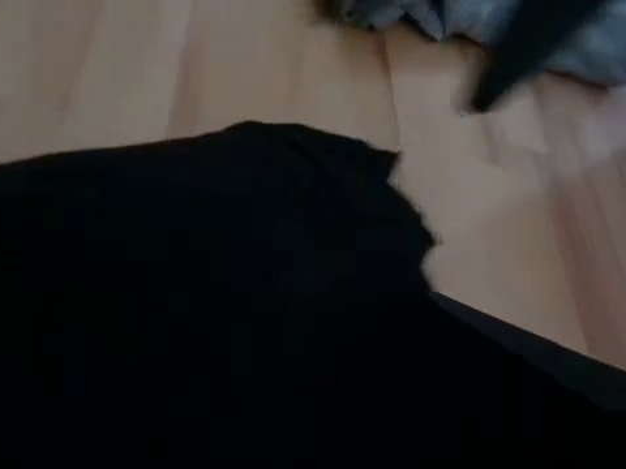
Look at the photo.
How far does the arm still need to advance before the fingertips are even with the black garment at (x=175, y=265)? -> 5.8 cm.
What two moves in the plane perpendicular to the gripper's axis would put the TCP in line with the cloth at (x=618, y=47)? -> 28.8 cm right, 8.0 cm up.
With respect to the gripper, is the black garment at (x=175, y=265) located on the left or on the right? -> Left.
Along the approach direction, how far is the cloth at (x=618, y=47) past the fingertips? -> 28.1 cm.
